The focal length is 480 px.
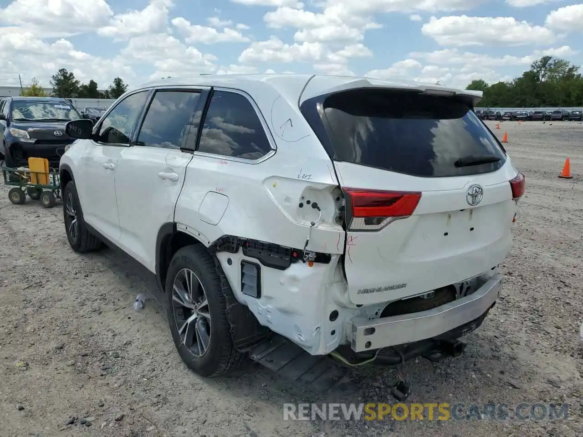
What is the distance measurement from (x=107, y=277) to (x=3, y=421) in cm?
236

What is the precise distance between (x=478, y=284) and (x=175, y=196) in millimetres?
2138

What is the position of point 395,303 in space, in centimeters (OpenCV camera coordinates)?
(60, 49, 274)

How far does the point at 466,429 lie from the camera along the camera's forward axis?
2883mm

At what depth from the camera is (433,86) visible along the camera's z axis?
9.49 ft

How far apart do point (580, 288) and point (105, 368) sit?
457cm

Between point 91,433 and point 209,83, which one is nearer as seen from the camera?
point 91,433

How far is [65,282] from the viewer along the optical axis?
4996 millimetres

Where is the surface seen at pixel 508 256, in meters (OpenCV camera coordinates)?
(2.69, 0.47, 5.91)

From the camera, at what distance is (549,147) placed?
2112 cm

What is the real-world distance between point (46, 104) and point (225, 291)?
1138 centimetres

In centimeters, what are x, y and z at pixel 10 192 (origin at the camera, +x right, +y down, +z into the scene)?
(-520, -48, 884)

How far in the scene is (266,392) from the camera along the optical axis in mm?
3219

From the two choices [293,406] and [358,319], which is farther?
[293,406]

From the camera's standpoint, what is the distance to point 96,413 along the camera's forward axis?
9.71 feet

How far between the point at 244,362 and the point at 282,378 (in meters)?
0.34

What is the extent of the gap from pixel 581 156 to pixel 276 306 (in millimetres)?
18262

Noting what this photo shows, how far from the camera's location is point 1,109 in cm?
1374

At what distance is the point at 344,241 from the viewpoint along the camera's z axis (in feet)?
7.84

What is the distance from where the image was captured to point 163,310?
4.39m
